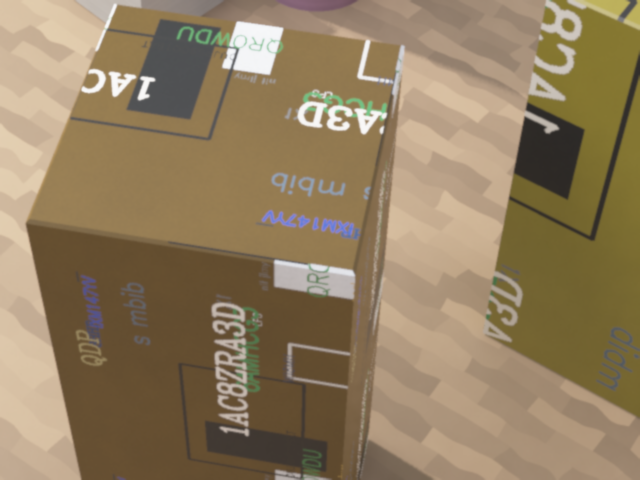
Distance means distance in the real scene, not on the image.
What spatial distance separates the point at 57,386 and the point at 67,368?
156 millimetres

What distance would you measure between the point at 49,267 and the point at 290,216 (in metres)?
0.058

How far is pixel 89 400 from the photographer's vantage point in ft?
1.224

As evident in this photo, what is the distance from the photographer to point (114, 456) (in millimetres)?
394

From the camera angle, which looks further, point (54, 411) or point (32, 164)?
point (32, 164)

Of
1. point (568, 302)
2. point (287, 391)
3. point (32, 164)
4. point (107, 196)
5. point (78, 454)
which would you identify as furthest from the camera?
point (32, 164)

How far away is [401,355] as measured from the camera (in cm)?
52.6

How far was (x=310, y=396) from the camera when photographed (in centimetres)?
35.2

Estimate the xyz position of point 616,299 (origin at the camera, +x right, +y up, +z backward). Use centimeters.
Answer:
(9.8, -2.0, -47.4)

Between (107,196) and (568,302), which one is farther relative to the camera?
(568,302)

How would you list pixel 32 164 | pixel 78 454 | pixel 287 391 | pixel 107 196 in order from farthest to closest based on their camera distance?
pixel 32 164
pixel 78 454
pixel 287 391
pixel 107 196

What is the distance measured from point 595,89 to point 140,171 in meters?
0.153

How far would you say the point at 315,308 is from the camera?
32.3 cm

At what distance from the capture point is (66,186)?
324 millimetres

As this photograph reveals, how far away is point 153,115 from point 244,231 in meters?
0.042

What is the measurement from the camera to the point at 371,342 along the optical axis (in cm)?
42.2

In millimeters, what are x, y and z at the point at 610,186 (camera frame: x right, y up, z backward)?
(89, 16, -440)

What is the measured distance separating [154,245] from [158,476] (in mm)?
105

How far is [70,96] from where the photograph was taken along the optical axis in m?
0.604

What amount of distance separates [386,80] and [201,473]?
12.2 centimetres

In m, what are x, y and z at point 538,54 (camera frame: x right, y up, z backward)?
(0.064, 0.054, -0.421)

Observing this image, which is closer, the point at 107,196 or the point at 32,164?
the point at 107,196

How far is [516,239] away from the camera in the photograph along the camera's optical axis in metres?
0.484
